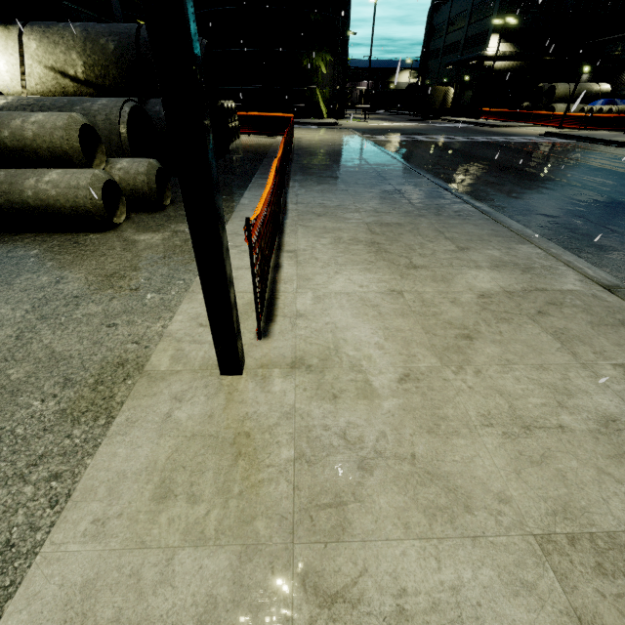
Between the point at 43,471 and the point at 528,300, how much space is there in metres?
4.64

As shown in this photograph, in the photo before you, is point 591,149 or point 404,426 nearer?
point 404,426

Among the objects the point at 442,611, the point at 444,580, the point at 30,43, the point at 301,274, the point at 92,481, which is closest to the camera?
the point at 442,611

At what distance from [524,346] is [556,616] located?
6.71 feet

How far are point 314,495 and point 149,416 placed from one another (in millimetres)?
1275

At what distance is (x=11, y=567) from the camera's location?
5.27ft

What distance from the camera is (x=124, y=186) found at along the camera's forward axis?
616cm

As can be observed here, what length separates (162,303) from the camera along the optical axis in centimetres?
368

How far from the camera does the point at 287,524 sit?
5.43 feet

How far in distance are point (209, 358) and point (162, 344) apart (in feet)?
1.68

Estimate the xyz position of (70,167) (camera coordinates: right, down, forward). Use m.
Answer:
(-4.21, -2.53, 5.45)

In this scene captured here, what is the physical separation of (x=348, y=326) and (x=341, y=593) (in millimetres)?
2045

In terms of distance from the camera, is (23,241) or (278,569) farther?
(23,241)

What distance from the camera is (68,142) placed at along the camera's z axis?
5.21 m

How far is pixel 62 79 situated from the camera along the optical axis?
29.4 feet

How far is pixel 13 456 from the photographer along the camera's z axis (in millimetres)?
2100

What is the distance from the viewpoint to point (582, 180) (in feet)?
34.5

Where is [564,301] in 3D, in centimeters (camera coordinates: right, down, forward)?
(288, -13, 356)

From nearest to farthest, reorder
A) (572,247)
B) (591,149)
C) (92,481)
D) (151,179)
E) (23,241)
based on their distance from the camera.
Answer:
(92,481) < (23,241) < (572,247) < (151,179) < (591,149)

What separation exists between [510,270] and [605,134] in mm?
29907

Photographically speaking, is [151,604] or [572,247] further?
[572,247]

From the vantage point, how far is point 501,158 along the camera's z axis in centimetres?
1429

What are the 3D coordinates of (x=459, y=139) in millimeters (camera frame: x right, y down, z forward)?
(10090, -11900, 21453)
